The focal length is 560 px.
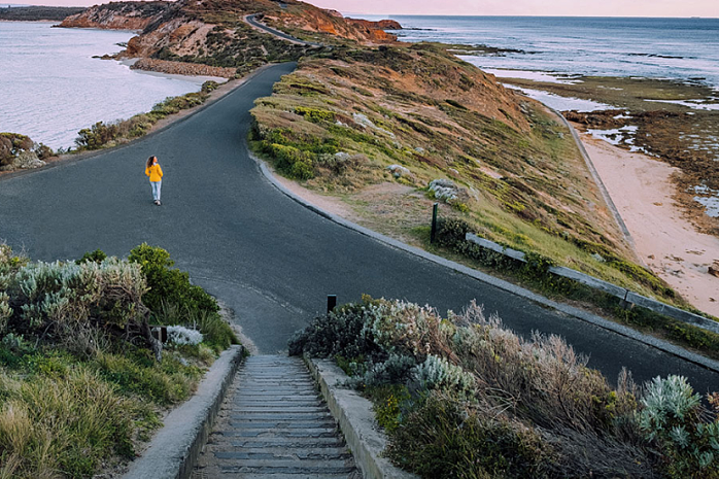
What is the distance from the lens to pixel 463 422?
3954 mm

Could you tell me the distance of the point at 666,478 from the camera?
3417mm

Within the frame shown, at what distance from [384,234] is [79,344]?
8062 mm

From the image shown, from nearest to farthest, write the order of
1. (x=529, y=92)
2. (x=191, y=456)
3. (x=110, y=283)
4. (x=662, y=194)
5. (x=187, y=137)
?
(x=191, y=456) < (x=110, y=283) < (x=187, y=137) < (x=662, y=194) < (x=529, y=92)

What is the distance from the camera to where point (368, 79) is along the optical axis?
3965cm

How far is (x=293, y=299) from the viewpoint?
33.5 feet

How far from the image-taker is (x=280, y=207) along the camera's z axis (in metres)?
14.2

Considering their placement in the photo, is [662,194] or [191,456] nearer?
[191,456]

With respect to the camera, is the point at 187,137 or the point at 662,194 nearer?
the point at 187,137

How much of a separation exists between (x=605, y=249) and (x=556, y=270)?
8.01 metres

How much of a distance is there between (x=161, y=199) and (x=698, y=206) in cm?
2331

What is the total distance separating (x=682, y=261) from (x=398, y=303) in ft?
53.9

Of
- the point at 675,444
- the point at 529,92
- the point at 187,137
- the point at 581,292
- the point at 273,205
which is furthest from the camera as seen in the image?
the point at 529,92

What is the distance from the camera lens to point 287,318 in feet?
31.7

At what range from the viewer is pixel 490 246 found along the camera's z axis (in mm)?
11522

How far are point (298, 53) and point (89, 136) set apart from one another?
4262 centimetres

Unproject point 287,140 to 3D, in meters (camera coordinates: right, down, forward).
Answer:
(-2.56, -3.51, 19.50)

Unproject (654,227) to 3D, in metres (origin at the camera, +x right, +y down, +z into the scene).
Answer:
(11.46, -0.54, 23.65)

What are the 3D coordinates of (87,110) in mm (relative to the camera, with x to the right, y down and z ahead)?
(-17003, -8041, 32826)

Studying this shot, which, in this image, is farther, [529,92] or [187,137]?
[529,92]

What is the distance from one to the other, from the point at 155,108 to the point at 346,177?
14901 mm

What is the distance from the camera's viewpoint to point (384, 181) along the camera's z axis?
17020mm

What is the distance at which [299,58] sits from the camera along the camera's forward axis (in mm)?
53454
